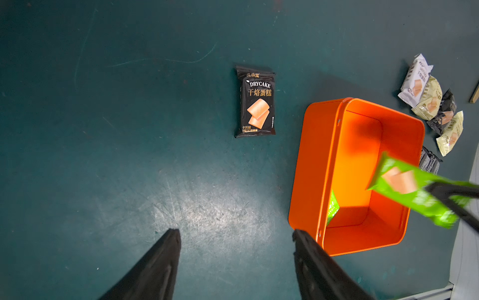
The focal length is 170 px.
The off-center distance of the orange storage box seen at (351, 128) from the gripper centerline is 18.6 cm to the right.
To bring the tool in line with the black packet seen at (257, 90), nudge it right.
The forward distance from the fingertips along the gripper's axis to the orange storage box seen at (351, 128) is 19.2 cm.
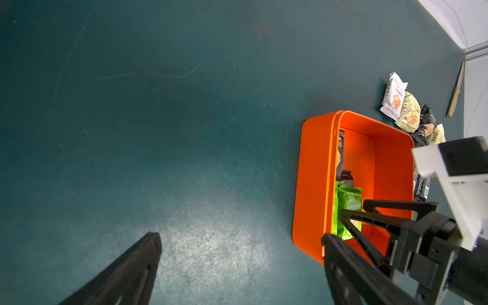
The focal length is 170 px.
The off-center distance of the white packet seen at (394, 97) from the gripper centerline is 29.4 cm to the right.
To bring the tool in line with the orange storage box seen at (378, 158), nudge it right.
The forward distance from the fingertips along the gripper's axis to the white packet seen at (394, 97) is 27.3 cm.
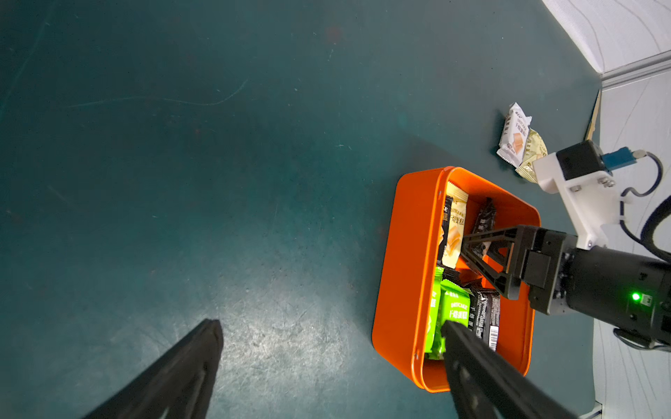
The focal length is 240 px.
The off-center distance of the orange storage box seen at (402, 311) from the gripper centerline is 6.0 cm to the right.
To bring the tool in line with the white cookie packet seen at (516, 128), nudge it right.
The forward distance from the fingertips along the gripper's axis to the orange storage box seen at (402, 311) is 8.1 cm.
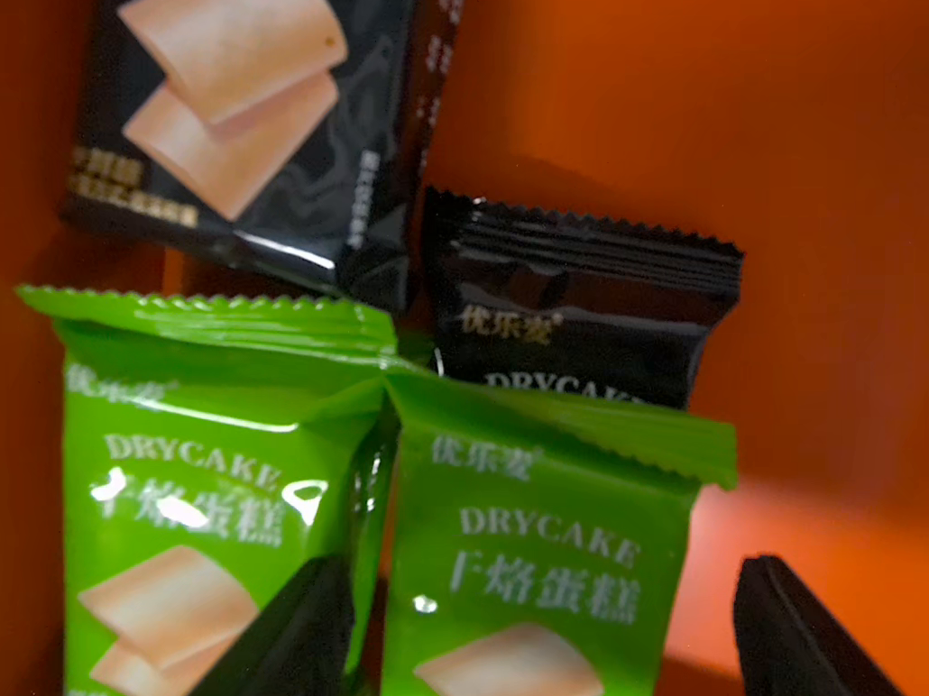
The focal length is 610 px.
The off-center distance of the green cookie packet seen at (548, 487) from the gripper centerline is 0.5 cm to the right.
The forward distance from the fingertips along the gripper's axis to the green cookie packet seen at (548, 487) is 0.7 cm.
